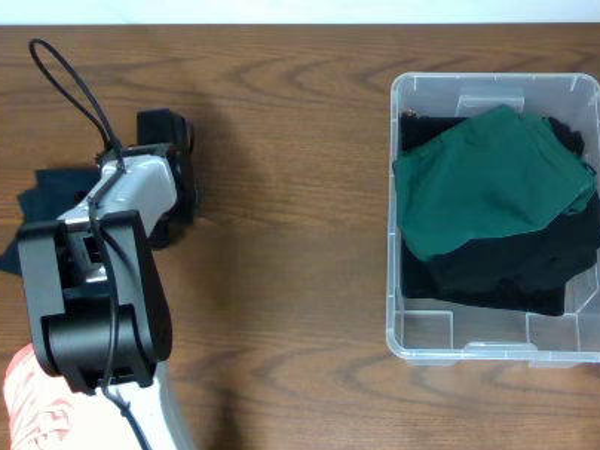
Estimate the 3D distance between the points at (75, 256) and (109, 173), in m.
0.14
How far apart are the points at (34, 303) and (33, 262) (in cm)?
3.3
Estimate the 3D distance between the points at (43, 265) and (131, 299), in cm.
7.3
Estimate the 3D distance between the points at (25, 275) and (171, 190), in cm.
21.2
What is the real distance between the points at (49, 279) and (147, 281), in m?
0.07
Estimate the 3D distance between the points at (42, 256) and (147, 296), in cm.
8.5
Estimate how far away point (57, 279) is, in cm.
53.1
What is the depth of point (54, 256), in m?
0.53
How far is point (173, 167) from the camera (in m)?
0.74
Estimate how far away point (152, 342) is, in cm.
53.7
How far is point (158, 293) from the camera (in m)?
0.57
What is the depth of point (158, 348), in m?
0.55
